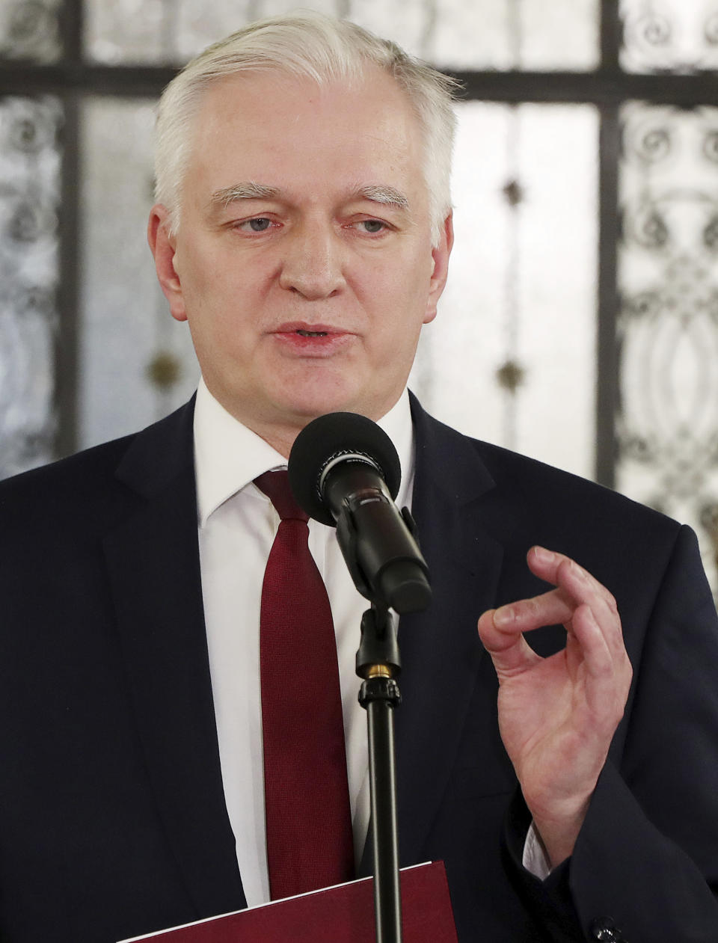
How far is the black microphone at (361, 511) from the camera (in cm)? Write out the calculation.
Edges: (334, 413), (386, 610)
True size across the view ~ 16.1 cm
Size in the image = sqrt((386 - 334)**2 + (610 - 413)**2) = 204 px
Focal length ~ 2380 px
Depth = focal length * true size / size in the image = 2380 * 16.1 / 204 = 187.8 cm
